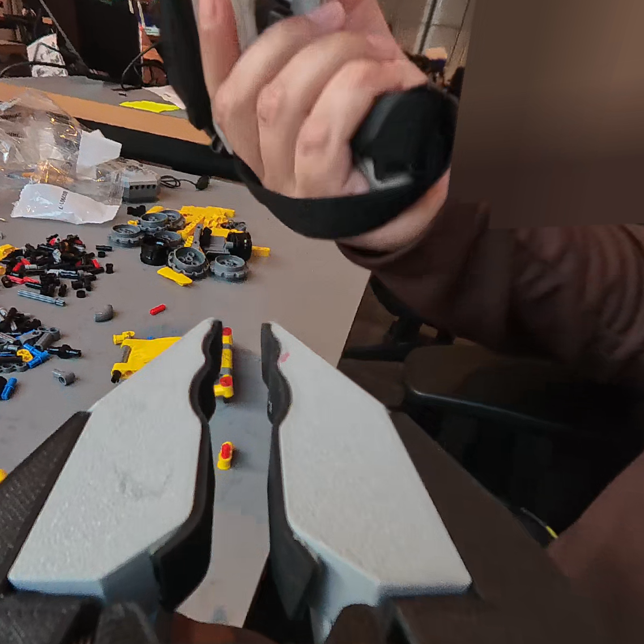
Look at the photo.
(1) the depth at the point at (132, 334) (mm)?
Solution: 324 mm
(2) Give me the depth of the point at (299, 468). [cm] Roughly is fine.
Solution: 8 cm
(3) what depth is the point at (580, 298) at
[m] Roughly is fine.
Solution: 0.34 m
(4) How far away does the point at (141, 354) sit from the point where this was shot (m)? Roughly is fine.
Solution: 0.29 m
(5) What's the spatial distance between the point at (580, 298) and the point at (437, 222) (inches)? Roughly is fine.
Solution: 5 in
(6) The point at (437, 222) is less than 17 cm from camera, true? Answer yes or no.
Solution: No
